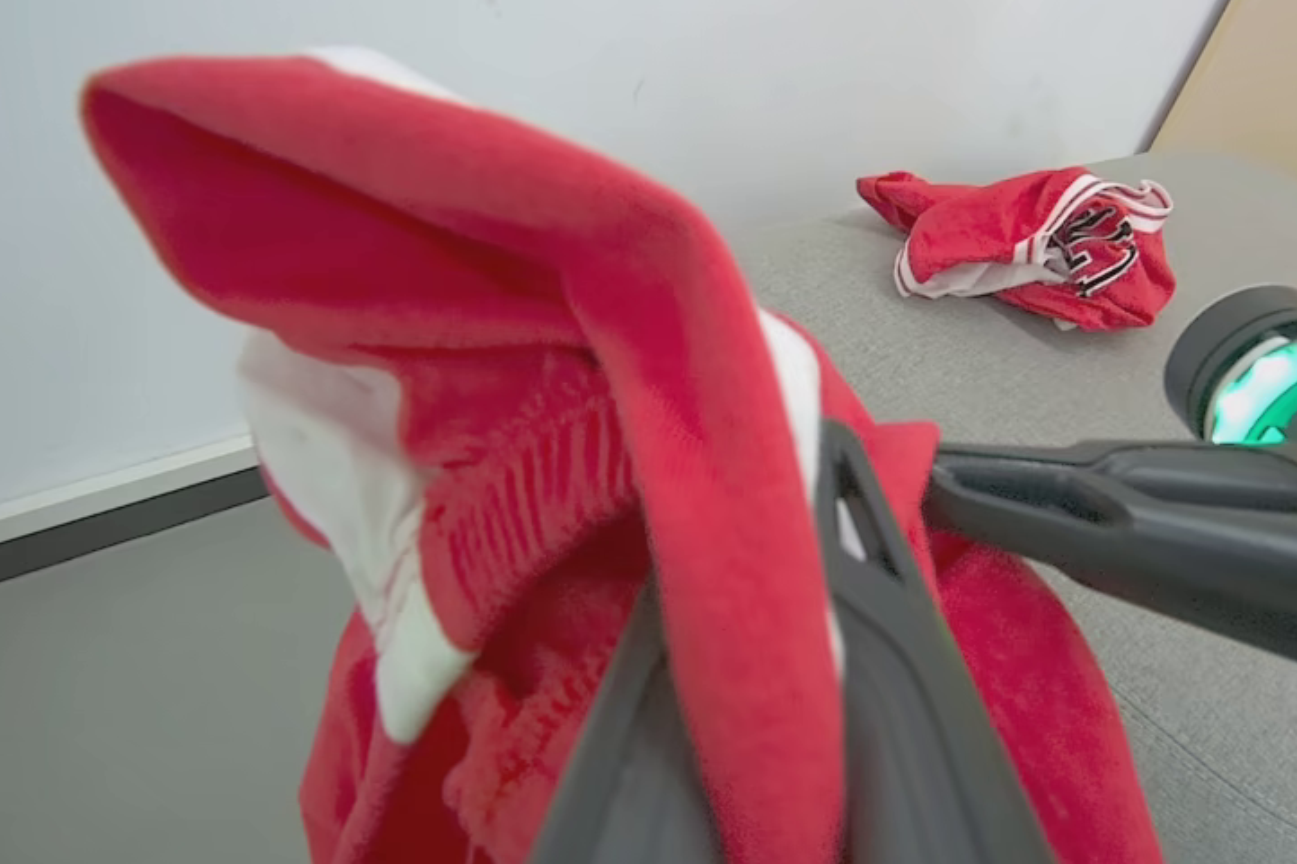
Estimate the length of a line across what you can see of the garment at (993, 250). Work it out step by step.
Physical size ≈ 17.9 cm
Endpoints: (898, 252), (1162, 247)
Size in pixels = √((1162 - 898)² + (252 - 247)²) = 264 px
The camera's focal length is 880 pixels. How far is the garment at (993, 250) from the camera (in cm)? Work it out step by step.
Distance = focal length · physical size / size in pixels = 880 · 17.9 / 264 = 59.7 cm
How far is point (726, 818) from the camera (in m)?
0.065
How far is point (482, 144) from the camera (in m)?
0.089
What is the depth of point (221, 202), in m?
0.110
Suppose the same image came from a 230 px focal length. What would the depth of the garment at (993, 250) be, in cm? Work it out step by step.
Distance = focal length · physical size / size in pixels = 230 · 17.9 / 264 = 15.6 cm
